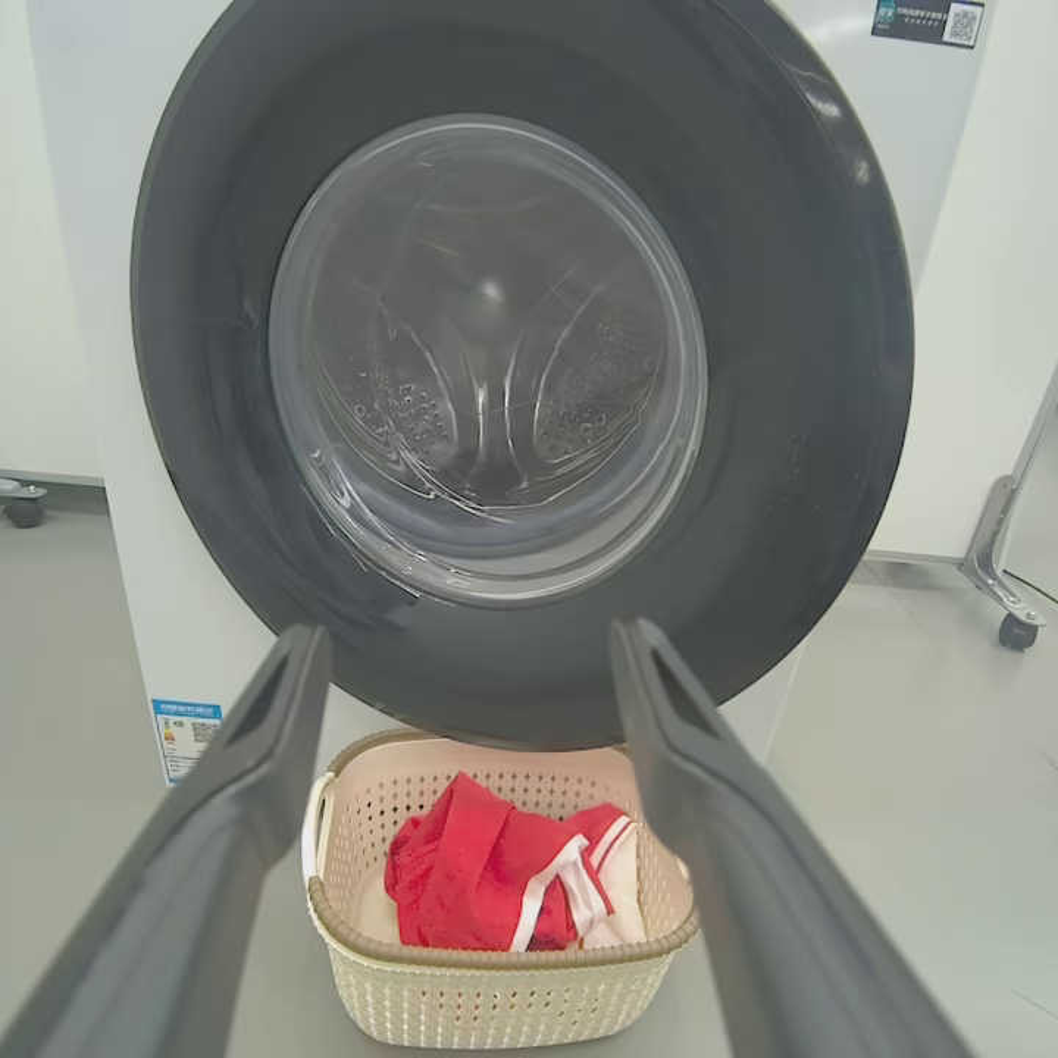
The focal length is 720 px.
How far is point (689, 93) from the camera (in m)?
0.34
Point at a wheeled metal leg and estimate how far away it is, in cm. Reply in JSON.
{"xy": [1023, 622], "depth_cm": 111.4}
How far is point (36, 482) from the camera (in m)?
1.18
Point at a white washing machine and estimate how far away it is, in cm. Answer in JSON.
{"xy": [488, 259], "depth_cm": 50.3}
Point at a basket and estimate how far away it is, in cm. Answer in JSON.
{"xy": [429, 997], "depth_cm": 48.3}
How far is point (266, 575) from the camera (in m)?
0.54
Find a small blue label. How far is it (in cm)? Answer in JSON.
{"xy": [187, 717], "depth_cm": 65.8}
